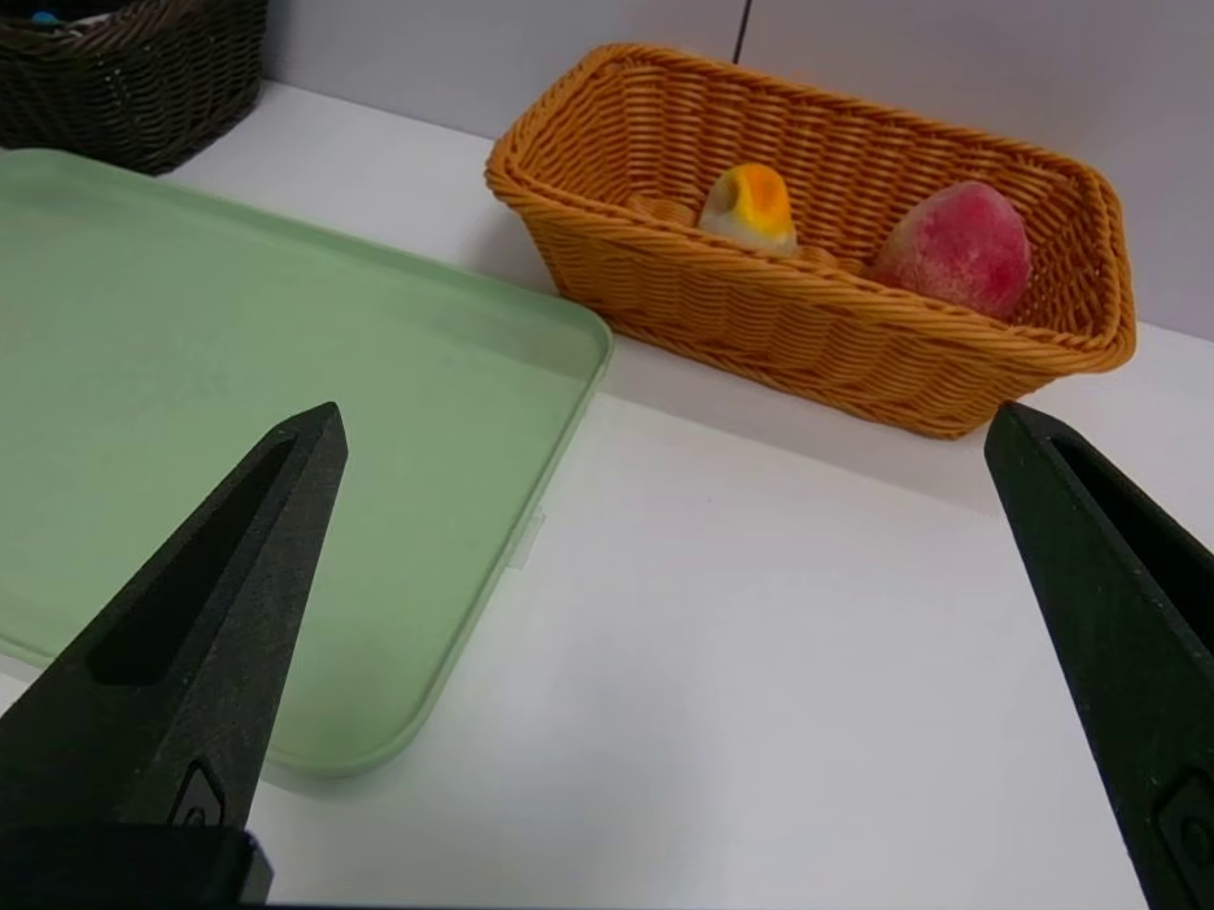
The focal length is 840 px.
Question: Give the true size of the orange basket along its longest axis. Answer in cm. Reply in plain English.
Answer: Approximately 29.1 centimeters.

